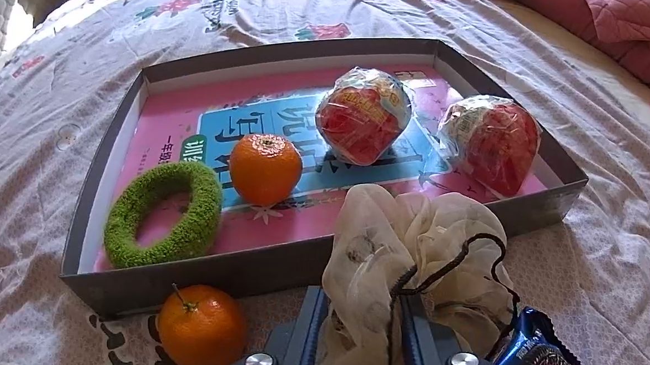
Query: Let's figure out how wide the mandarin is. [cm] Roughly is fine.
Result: approximately 4 centimeters
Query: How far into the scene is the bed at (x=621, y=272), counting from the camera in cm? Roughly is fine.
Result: approximately 18 centimeters
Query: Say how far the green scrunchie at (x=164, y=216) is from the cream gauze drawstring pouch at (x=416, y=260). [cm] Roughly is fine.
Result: approximately 15 centimeters
